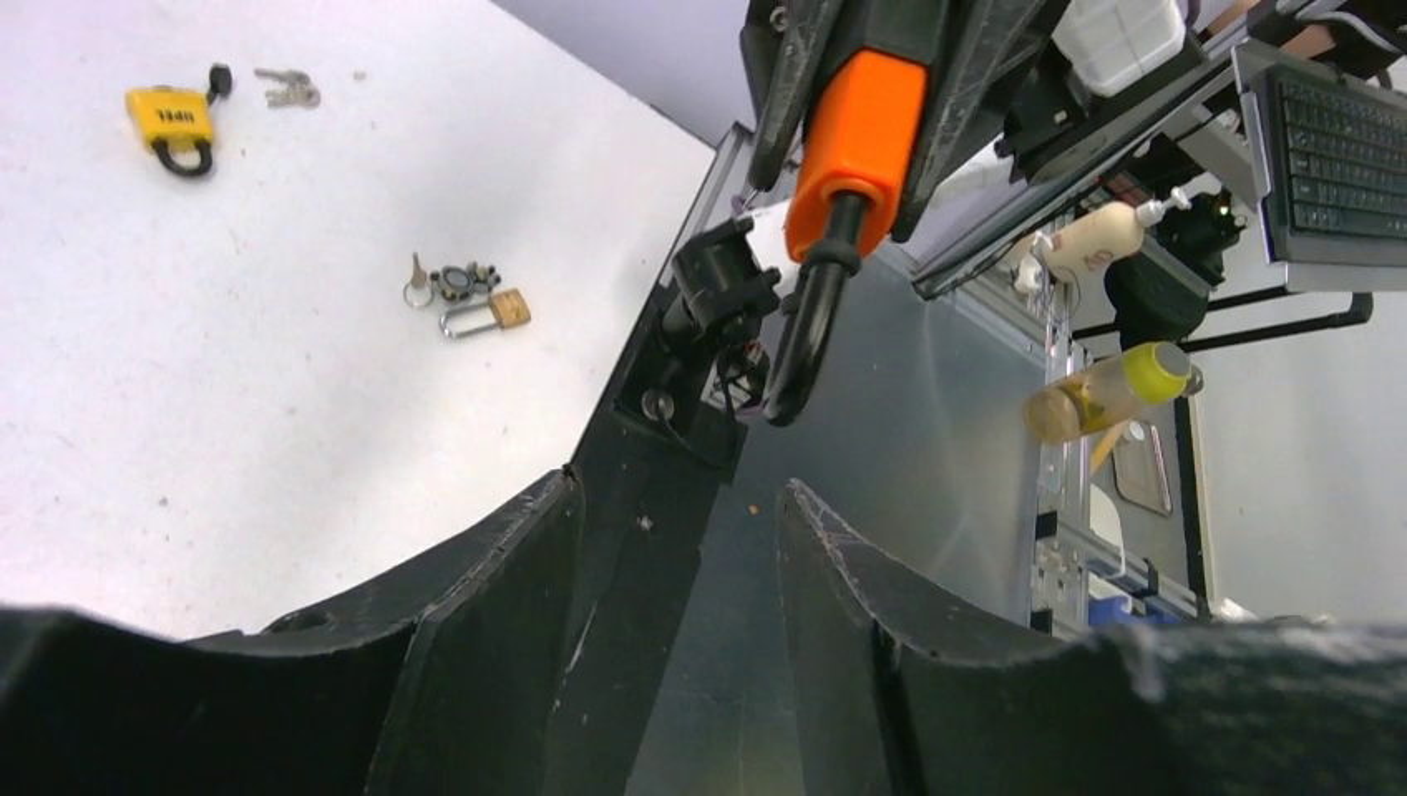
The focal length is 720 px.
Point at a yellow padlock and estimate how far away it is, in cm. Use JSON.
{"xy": [168, 108], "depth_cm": 51.9}
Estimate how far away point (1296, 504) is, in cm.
207.5
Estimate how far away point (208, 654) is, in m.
0.042
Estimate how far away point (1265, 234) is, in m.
0.529
